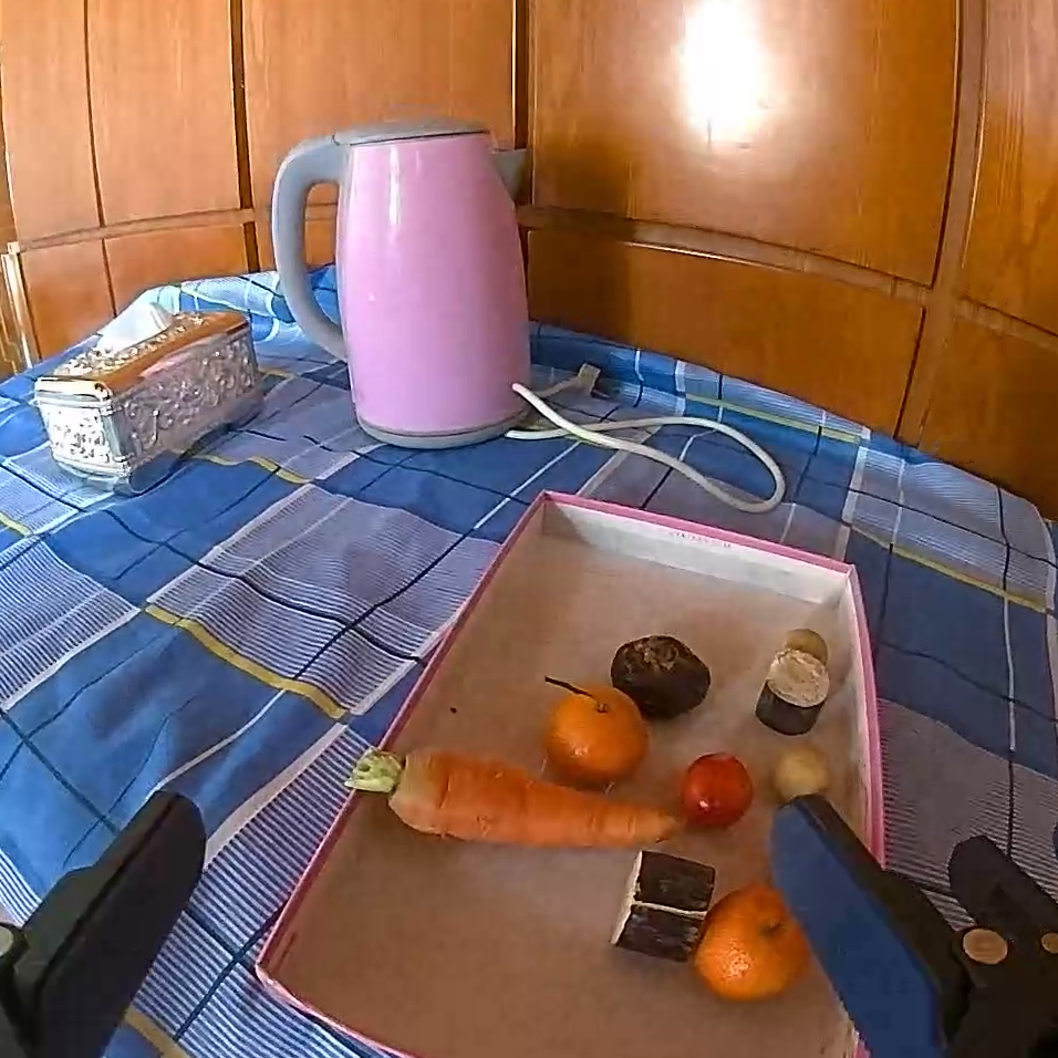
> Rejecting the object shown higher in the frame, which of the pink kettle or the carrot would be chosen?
The carrot.
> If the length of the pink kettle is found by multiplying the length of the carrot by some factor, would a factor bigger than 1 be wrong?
No.
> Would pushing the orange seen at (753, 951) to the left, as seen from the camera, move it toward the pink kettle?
Yes.
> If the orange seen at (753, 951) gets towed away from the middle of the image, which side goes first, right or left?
Right.
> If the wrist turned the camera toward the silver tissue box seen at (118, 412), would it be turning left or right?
Left.
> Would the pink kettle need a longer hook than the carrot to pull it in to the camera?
Yes.
